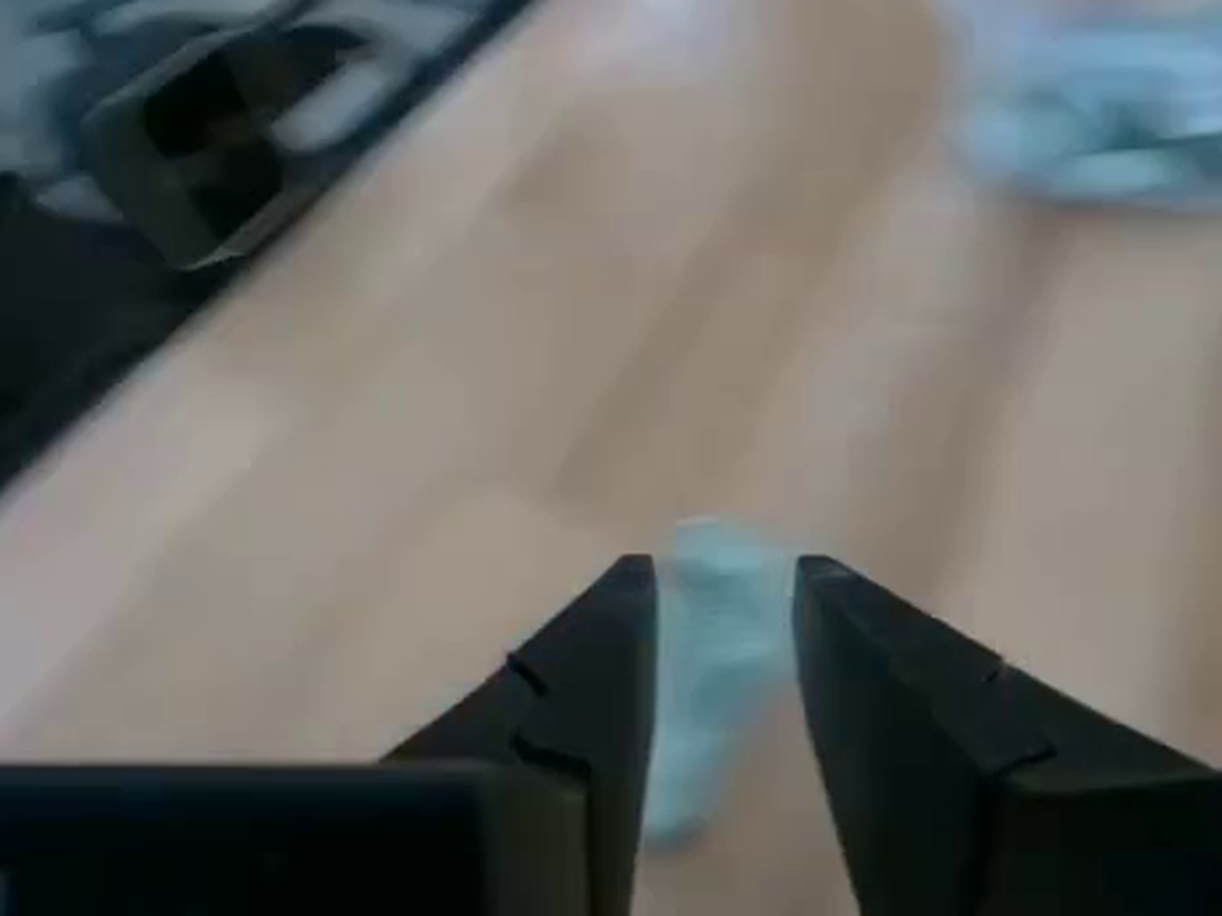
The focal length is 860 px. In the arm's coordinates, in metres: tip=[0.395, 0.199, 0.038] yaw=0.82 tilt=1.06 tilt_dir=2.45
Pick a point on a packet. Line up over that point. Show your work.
Packet: at (709, 624)
Going straight down, the gripper lands at: (728, 722)
Offset right in the picture ≈ -0.002 m
Offset up in the picture ≈ 0.017 m
Picture right, in the arm's axes = (cos(yaw), sin(yaw)) = (cos(0.82), sin(0.82)) = (0.682, 0.731)
Picture up, in the arm's axes = (-sin(yaw), cos(yaw)) = (-0.731, 0.682)
Move = offset right · picture right + offset up · picture up = -0.002 · (0.682, 0.731) + 0.017 · (-0.731, 0.682) = (-0.014, 0.010) m
Target = tip + move = (0.395, 0.199) + (-0.014, 0.010) = (0.381, 0.209) m
Distance to move = √((-0.014)² + 0.010²) = 0.017 m
Lined up already (within 0.02 m)? 0.017 < 0.02, so yes
